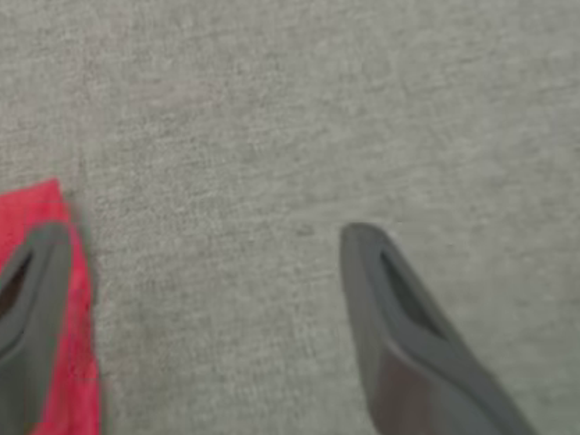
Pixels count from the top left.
Of the point at (x=365, y=296) and the point at (x=180, y=257), the one sitting further away is the point at (x=180, y=257).
The vector from the point at (x=529, y=148) to the point at (x=95, y=314) has a length of 10 cm.
Relative to the camera, the point at (x=529, y=148) sits at a depth of 15 cm.
The point at (x=95, y=314) lies at roughly 13 cm from the camera.
